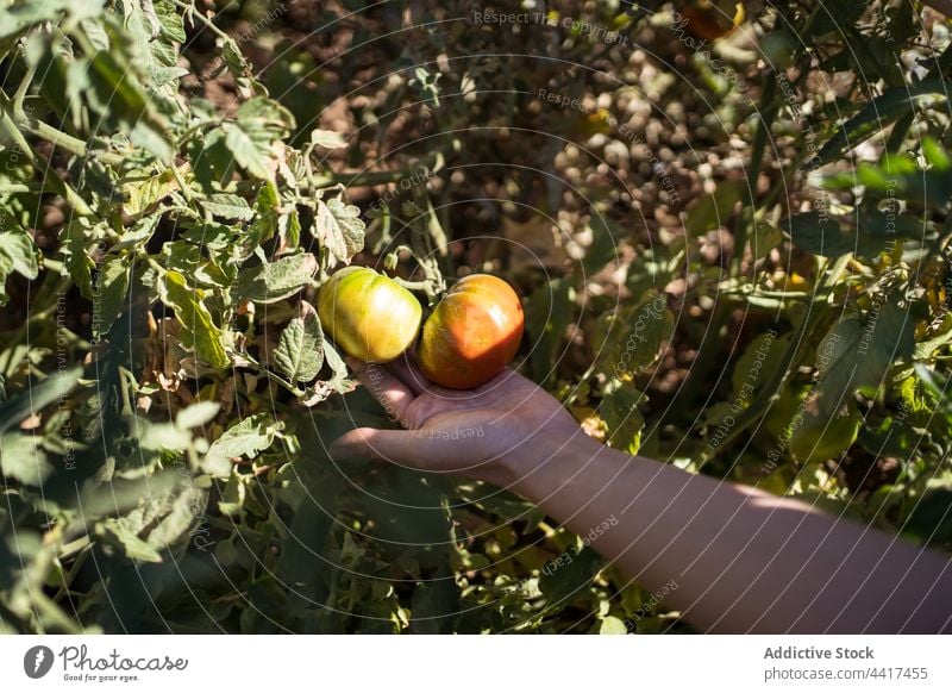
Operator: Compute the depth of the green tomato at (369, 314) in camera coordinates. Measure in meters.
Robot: 0.776 meters.
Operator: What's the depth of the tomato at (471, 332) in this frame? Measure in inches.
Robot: 31.7 inches.
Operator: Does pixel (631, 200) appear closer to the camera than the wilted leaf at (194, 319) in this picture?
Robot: No.
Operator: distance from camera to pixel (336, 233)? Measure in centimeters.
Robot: 74.5 centimeters.
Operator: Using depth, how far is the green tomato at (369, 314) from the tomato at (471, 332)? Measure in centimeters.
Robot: 6.6 centimeters.
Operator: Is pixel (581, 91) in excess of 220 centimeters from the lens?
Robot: No.
